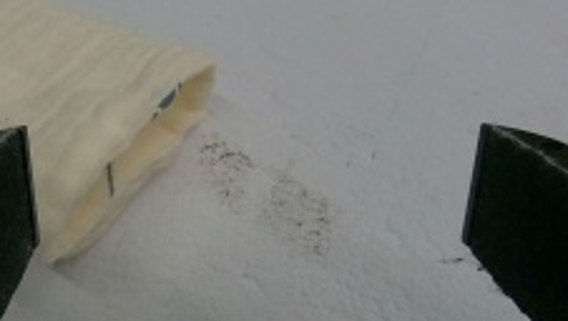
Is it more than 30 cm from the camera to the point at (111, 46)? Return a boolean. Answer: false
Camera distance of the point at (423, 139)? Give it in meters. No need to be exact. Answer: I'd estimate 0.20 m.
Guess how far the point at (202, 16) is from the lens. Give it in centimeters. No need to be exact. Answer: Roughly 23 cm from the viewpoint.
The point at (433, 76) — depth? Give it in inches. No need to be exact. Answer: I'd say 9 in.
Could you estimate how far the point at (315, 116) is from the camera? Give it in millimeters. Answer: Around 201 mm.
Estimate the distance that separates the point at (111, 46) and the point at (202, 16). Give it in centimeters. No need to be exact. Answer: Approximately 6 cm.
